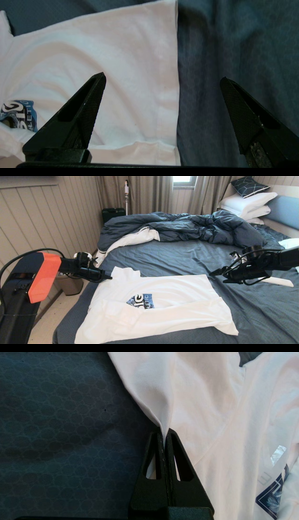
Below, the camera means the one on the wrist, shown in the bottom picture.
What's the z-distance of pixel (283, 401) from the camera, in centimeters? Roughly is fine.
about 26 cm

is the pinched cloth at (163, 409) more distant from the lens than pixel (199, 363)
no

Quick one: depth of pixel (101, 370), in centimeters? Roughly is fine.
about 11 cm

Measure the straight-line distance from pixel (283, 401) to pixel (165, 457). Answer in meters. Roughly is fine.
about 0.28 m

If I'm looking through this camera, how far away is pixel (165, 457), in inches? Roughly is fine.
about 4 in

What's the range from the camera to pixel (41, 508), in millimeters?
about 91 mm

